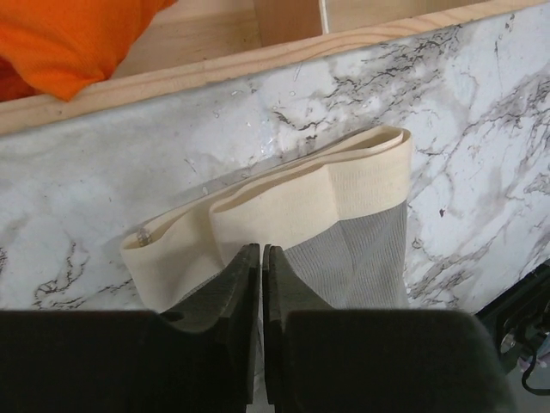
### Point (249, 214) is how far from the camera in cm? Return JSON.
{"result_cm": 15.0}

### point (456, 203) or point (64, 102) nearer to camera
Return JSON.
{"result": "point (64, 102)"}

### Estimate depth: point (284, 98). Answer in cm. Return JSON.
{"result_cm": 16.7}

